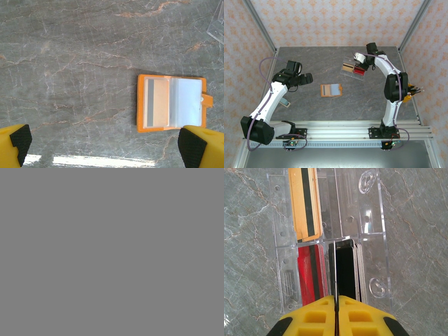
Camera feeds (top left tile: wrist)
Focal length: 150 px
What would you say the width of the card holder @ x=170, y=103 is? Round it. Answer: ~0.10 m
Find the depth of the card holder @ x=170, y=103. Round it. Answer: ~0.29 m
